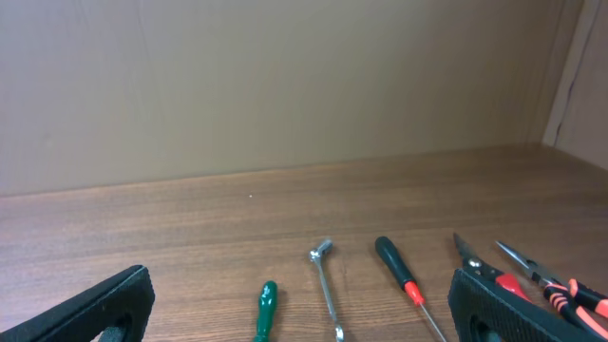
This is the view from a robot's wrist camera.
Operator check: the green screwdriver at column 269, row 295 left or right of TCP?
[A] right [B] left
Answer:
[B] left
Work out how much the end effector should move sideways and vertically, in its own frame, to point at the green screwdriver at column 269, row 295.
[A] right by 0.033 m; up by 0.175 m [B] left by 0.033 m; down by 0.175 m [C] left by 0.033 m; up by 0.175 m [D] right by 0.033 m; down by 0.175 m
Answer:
[B] left by 0.033 m; down by 0.175 m
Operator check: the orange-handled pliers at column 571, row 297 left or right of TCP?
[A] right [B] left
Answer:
[A] right
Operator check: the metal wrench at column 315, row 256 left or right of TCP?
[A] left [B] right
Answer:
[B] right
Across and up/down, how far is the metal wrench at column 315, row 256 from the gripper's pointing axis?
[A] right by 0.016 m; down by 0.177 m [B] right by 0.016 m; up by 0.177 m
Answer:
[A] right by 0.016 m; down by 0.177 m
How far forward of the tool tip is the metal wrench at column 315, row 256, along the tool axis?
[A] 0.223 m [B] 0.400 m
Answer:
[A] 0.223 m
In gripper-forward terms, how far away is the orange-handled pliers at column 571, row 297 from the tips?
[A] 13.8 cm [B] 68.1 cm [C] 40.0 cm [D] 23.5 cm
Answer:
[A] 13.8 cm
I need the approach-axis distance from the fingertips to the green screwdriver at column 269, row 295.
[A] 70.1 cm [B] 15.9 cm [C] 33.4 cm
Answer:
[B] 15.9 cm
